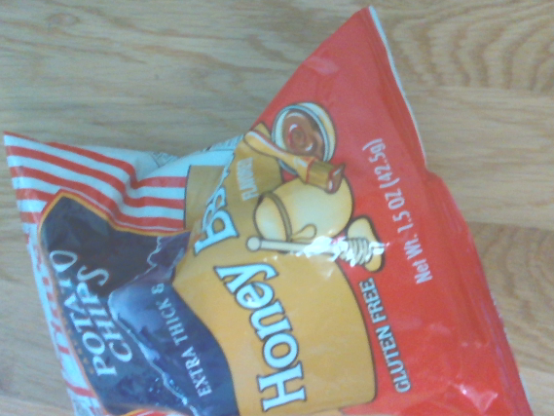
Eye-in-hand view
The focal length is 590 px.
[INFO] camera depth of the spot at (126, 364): 0.19 m
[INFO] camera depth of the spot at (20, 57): 0.27 m
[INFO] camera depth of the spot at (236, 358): 0.18 m
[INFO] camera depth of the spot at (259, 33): 0.25 m
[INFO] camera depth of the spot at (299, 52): 0.24 m
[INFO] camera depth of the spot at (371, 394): 0.18 m
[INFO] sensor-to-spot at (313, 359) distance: 0.18 m
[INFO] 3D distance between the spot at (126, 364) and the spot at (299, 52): 0.14 m
